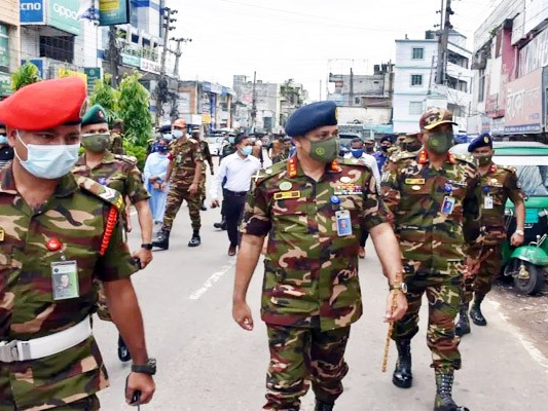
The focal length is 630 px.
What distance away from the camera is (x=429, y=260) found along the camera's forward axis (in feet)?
14.1

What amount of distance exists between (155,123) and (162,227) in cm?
3312

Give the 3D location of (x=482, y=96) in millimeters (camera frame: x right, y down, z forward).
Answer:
(11990, -6292, 35591)

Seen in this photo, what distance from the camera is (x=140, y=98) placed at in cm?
2027

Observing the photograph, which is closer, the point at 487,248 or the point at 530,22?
the point at 487,248

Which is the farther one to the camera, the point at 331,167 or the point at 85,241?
the point at 331,167

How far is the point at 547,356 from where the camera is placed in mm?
5435

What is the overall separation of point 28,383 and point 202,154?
28.1 feet

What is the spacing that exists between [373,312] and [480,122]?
26981mm

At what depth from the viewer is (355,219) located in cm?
341

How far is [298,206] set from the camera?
3.37 metres

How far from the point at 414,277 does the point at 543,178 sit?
4990 mm

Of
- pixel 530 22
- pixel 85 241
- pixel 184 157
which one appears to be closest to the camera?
pixel 85 241

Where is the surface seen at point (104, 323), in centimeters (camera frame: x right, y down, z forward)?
(-160, 111, 599)

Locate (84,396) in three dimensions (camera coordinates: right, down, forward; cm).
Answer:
(-71, 72, 241)

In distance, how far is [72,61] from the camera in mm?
34107

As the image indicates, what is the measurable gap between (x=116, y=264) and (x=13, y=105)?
2.32ft

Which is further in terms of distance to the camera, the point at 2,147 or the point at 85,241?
the point at 2,147

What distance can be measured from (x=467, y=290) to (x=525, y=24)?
21081 mm

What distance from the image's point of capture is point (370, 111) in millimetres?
68304

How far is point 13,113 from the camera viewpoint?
2303 mm

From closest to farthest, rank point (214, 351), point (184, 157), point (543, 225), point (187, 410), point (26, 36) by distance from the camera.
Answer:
1. point (187, 410)
2. point (214, 351)
3. point (543, 225)
4. point (184, 157)
5. point (26, 36)

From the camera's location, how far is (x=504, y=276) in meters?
8.30
